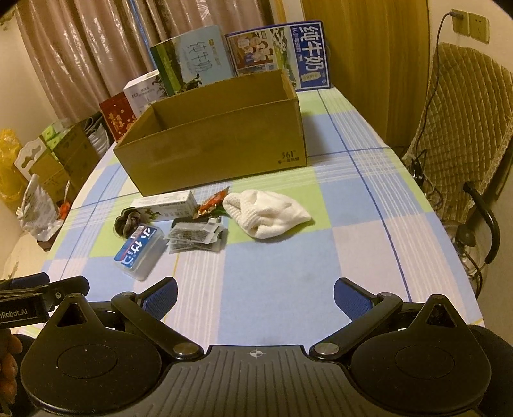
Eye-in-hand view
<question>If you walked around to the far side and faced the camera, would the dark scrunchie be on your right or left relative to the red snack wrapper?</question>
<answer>right</answer>
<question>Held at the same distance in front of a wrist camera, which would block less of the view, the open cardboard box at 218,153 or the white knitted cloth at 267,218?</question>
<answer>the white knitted cloth</answer>
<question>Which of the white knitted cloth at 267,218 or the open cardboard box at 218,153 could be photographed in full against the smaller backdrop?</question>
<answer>the white knitted cloth</answer>
